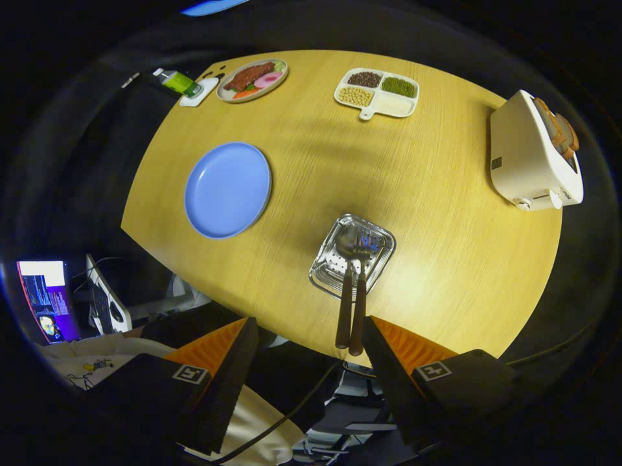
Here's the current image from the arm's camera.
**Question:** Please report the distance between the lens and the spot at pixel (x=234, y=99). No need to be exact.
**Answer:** 386 mm

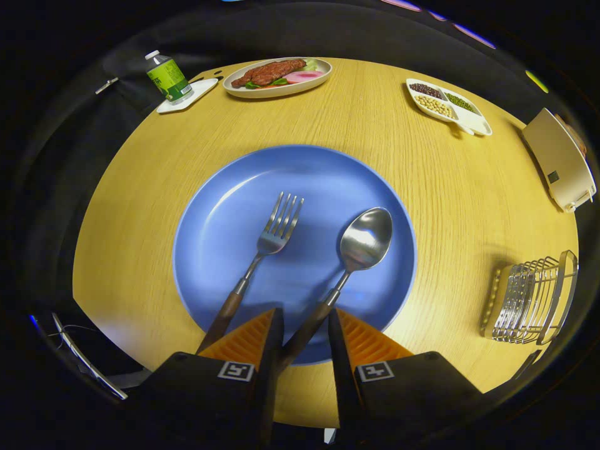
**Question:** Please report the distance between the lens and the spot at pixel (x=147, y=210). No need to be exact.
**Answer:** 224 mm

